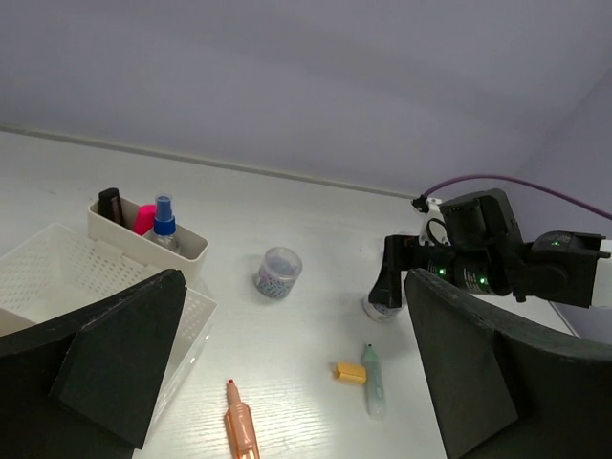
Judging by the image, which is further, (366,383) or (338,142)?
(338,142)

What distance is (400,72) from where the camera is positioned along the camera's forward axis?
0.723 meters

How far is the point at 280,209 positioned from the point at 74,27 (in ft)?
1.402

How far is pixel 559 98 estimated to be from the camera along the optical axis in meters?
0.845

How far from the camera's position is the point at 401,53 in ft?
2.283

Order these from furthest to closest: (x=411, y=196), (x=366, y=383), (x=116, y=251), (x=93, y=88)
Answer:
(x=411, y=196)
(x=93, y=88)
(x=366, y=383)
(x=116, y=251)

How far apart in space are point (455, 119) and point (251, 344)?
0.662m

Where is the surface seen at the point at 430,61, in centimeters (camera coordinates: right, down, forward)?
(23.7, -33.6, 72.0)

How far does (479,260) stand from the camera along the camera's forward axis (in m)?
0.416

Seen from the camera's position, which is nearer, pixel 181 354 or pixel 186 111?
pixel 181 354

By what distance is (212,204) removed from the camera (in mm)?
644

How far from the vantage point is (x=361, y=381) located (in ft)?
1.627

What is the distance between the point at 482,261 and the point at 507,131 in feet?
2.007

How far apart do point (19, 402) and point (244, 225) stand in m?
0.574

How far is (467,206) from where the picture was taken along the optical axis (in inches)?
15.74

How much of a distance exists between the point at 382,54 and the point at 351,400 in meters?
0.593

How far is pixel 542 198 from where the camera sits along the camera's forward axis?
3.002 ft

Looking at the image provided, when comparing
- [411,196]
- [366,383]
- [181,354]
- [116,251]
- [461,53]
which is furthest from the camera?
[411,196]

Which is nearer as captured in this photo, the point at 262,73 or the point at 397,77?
the point at 262,73

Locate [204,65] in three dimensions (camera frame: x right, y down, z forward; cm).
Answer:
(-18.0, -29.1, 63.9)

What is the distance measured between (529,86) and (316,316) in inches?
27.29

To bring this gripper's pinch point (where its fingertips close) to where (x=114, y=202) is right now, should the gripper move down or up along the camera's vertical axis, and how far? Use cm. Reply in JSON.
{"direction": "up", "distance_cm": 5.0}

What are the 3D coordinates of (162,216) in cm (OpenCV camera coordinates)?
(-14.7, -1.8, 37.3)

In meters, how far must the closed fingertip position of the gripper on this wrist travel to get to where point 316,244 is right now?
0.517

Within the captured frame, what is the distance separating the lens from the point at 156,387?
0.124 m

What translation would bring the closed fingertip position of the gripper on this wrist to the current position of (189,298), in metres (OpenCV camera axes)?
(-0.118, 0.050, 0.241)

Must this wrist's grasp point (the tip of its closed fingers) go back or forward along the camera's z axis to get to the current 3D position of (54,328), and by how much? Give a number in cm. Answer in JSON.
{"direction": "back", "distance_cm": 6.3}
